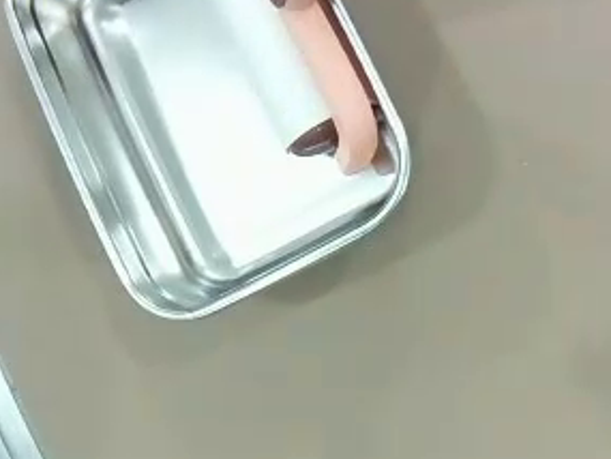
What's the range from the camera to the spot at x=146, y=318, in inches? It's roughly 14.4 inches from the lens.
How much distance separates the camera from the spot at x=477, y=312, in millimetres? Maybe 324 millimetres.
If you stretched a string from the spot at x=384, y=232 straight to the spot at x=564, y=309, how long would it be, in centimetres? It comes to 8.4 centimetres.
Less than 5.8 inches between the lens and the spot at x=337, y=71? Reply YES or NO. NO.
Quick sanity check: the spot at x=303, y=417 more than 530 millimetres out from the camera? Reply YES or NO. NO.
